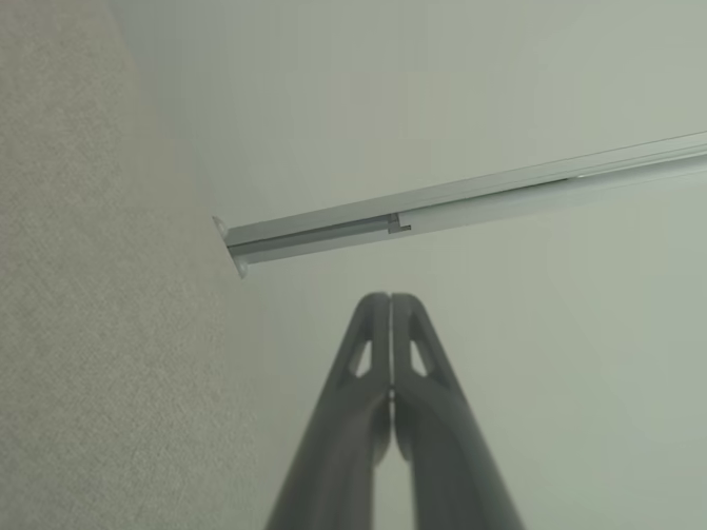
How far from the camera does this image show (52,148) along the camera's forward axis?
24.0cm

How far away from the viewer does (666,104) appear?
603 mm

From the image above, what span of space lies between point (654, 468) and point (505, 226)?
0.643 meters

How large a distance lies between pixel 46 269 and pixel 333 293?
2.019 ft

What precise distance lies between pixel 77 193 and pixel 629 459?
1059 mm

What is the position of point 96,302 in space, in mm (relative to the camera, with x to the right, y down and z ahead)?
(-117, 17, 249)

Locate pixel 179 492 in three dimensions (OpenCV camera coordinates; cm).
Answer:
(-9.0, 11.9, 28.5)

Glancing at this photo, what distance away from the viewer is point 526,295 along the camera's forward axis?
2.579 ft

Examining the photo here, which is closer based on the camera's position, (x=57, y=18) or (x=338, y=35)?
(x=57, y=18)

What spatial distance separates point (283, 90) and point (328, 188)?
0.477ft

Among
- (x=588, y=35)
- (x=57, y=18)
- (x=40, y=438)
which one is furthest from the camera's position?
(x=588, y=35)

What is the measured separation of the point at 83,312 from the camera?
0.787 ft

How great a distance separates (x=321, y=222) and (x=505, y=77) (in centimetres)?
28.5

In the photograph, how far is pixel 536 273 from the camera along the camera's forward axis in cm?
76.3

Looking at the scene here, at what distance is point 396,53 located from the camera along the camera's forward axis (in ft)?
1.976

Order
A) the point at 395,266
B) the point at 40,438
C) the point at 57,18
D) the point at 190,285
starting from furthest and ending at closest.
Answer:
the point at 395,266 > the point at 190,285 > the point at 57,18 > the point at 40,438

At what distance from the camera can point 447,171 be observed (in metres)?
0.686

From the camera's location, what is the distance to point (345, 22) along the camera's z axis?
584mm

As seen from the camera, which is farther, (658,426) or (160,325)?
(658,426)

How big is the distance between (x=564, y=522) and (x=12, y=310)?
1.176m

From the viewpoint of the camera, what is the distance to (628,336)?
80.8 centimetres

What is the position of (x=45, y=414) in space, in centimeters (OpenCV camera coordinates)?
(-11.7, 5.7, 20.9)
